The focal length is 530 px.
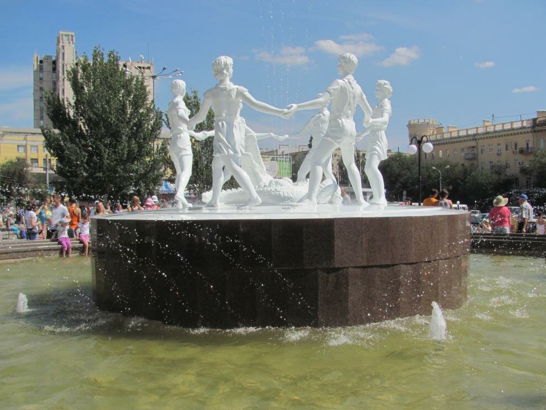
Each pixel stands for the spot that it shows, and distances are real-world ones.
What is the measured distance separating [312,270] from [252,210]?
7.09ft

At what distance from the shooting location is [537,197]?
57636mm

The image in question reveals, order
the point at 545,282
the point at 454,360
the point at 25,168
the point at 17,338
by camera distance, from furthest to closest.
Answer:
the point at 25,168, the point at 545,282, the point at 17,338, the point at 454,360

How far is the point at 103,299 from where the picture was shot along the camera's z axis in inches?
306

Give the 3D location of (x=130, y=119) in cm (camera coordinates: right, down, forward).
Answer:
(-753, -449, 2800)

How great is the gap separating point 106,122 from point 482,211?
169ft

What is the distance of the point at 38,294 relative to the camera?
31.7 ft

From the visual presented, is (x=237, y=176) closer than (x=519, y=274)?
Yes

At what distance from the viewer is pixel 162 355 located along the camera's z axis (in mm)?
5769

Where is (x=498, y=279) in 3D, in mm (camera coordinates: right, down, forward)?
(4612, 1521, 10930)

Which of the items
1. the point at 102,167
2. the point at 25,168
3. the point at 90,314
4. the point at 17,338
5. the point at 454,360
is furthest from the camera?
the point at 25,168

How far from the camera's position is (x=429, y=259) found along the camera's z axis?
723 cm

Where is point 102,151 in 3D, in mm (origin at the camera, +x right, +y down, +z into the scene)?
(-8595, -2721, 26879)

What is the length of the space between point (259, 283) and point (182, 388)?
1.96 m

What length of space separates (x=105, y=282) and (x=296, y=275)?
9.80ft

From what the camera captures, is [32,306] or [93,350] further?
[32,306]

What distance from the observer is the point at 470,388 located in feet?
15.7

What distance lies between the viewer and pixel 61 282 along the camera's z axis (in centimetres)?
1109

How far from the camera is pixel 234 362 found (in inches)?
217

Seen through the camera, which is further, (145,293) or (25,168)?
(25,168)

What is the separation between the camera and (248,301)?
659 centimetres

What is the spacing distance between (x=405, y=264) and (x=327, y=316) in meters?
1.28

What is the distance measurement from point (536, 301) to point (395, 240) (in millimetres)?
3335
